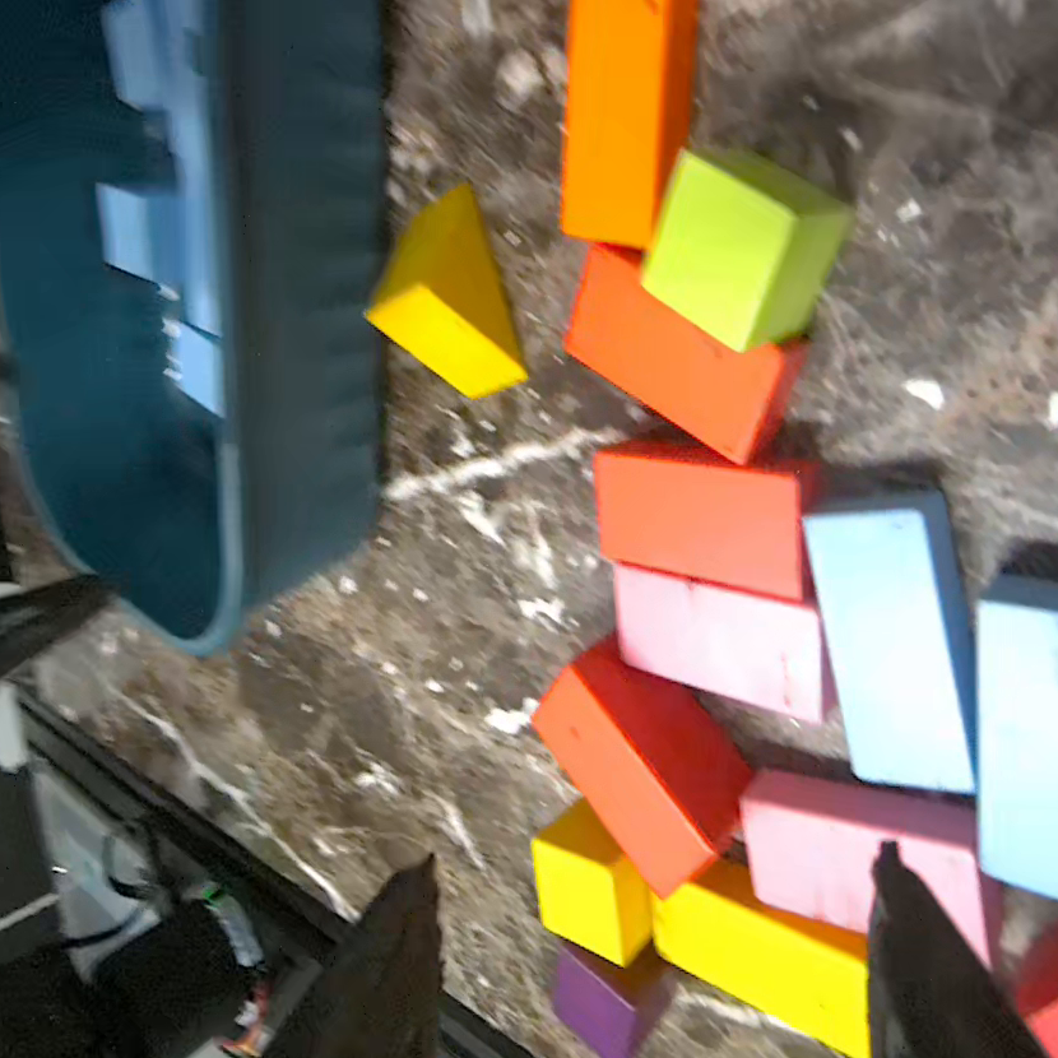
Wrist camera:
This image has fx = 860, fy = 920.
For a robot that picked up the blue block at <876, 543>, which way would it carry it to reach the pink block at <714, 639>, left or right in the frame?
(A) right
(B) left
B
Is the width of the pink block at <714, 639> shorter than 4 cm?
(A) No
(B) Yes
B
